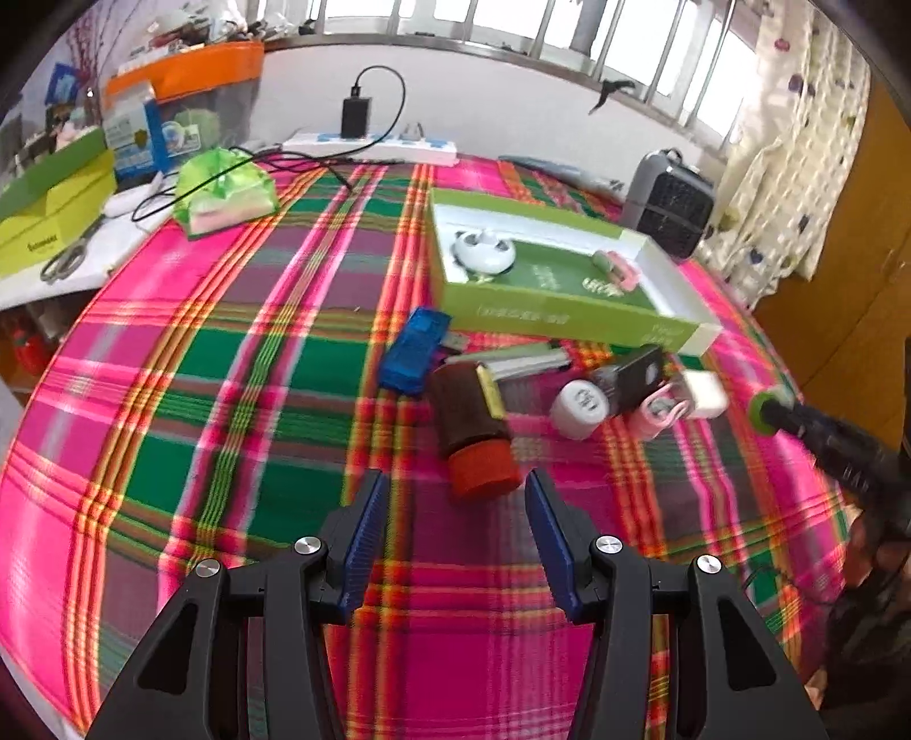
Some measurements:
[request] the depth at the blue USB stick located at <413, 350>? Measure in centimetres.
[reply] It's roughly 17.3 centimetres from the lens.
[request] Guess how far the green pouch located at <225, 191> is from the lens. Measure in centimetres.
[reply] It's 21.6 centimetres away.
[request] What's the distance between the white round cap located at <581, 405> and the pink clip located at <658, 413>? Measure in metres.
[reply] ~0.058 metres
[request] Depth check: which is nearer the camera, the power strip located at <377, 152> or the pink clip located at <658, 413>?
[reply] That's the pink clip.
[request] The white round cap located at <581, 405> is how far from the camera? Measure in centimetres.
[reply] 16.8 centimetres or so.
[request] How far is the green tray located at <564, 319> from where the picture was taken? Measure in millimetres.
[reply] I'd estimate 208 millimetres.
